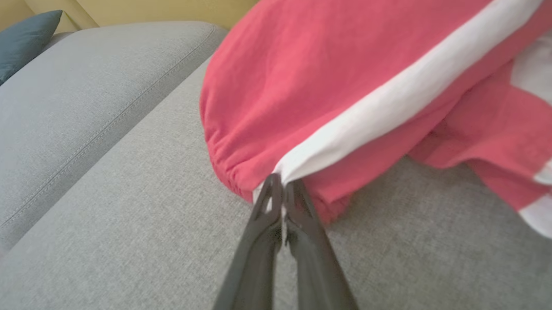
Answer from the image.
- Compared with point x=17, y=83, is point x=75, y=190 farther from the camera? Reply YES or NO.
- NO
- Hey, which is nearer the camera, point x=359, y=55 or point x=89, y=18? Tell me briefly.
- Point x=359, y=55 is the nearer one.
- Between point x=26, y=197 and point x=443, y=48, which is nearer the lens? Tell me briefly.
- Point x=443, y=48 is nearer the lens.
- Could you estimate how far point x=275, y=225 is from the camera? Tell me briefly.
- Maybe 7.8 cm.
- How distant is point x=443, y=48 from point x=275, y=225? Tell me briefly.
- Somewhere around 8.2 cm.
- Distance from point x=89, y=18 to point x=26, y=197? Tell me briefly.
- It comes to 119.3 cm.
